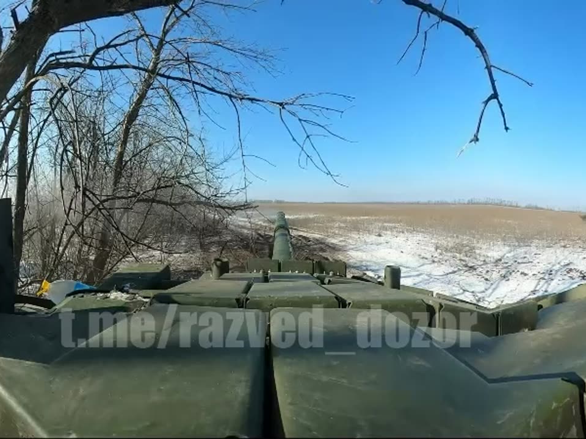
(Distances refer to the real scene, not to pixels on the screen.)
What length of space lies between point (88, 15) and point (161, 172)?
16.1ft

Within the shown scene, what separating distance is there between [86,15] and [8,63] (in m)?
0.94

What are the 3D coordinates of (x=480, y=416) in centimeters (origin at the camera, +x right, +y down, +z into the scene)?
(58, 61, 164)

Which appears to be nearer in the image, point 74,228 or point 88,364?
point 88,364

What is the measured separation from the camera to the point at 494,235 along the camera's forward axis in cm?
3404

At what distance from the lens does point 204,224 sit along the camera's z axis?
1130 centimetres

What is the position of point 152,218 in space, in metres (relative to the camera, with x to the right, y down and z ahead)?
(-3.41, -0.02, 12.53)

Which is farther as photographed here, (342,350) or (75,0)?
(75,0)

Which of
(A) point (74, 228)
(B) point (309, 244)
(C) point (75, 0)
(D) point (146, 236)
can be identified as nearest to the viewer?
(C) point (75, 0)

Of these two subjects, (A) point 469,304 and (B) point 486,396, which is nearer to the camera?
(B) point 486,396

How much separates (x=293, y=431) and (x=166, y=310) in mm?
1420

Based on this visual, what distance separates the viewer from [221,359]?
1.94 metres

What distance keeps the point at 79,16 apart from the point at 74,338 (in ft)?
13.3

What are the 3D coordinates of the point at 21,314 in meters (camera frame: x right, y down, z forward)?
(-1.61, 0.57, 3.01)

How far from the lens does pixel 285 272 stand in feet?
19.3

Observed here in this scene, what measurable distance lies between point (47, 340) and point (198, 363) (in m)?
0.92

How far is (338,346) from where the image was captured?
2091 millimetres

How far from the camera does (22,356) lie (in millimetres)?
2147

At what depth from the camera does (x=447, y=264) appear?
2245cm

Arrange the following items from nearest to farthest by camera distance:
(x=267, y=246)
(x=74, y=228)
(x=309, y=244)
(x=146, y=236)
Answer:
(x=74, y=228)
(x=146, y=236)
(x=267, y=246)
(x=309, y=244)

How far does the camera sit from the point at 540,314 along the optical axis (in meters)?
3.36

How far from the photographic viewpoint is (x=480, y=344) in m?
2.47

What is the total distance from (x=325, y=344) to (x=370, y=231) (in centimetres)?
3622
